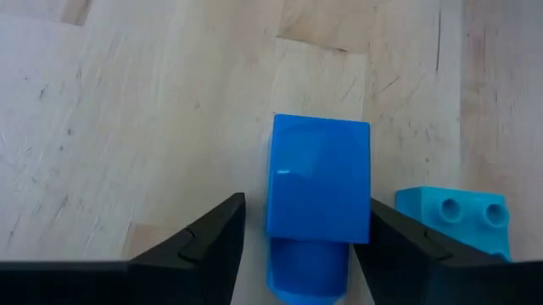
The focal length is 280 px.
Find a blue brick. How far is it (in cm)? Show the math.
Position in the image: (319, 149)
Edges: (316, 240), (323, 119)
Apparent size = √((323 − 316)² + (240 − 119)²) = 121 px
Physical size ≈ 3.7 cm
Depth = focal length × physical size / apparent size = 280 × 3.7 / 121 = 8.6 cm
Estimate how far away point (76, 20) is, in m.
0.123
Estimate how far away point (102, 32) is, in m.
0.123
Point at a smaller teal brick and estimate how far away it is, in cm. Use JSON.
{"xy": [467, 214], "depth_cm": 9.7}
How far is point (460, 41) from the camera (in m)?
0.136
